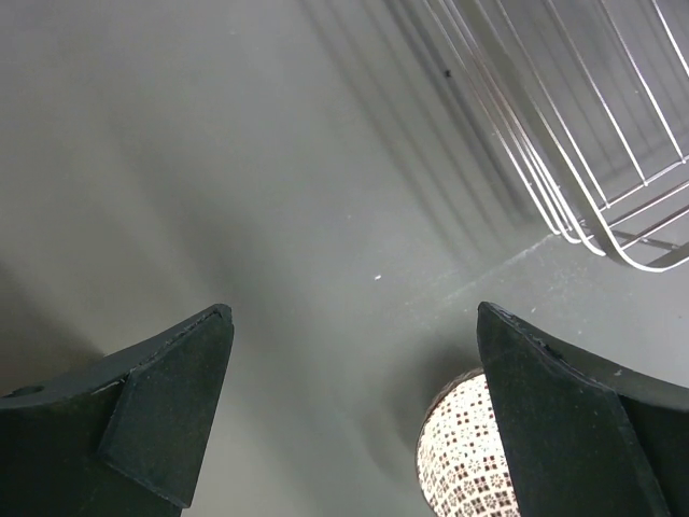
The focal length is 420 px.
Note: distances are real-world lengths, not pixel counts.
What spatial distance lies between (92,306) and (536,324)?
0.334 metres

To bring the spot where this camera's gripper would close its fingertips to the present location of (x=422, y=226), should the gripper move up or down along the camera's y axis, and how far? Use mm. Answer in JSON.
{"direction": "up", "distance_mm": 43}

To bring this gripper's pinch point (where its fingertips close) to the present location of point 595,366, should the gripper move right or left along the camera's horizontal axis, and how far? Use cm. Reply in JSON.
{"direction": "right", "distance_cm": 5.1}

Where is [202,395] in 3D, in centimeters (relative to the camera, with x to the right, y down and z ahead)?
(-4.2, 3.9, 12.0)

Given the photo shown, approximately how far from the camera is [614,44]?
296 mm

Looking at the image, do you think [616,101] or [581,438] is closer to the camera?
[581,438]

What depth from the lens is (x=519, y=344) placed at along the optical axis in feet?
0.359

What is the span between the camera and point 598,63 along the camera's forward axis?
0.974ft

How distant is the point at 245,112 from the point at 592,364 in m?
0.277

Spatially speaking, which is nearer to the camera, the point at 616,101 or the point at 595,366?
the point at 595,366

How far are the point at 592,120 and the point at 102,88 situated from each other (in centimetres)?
35.3

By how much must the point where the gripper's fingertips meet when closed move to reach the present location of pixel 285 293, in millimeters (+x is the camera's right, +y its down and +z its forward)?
(-48, 6, 162)

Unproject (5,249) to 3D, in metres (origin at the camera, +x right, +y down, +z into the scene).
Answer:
(-0.255, -0.007, 0.308)

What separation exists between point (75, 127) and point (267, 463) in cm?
28.8

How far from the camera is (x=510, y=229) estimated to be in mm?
308

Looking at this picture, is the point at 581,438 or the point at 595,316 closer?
the point at 581,438

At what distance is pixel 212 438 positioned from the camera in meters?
0.323

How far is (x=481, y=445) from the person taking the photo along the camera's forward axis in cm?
31.1

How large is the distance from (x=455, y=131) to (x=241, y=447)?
0.941 feet

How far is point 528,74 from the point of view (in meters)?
0.298

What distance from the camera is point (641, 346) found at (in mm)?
317

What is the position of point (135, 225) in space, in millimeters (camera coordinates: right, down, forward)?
(-158, -25, 306)

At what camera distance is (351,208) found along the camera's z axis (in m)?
0.306

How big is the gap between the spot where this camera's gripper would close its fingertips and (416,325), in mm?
175

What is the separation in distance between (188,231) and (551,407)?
10.82 inches
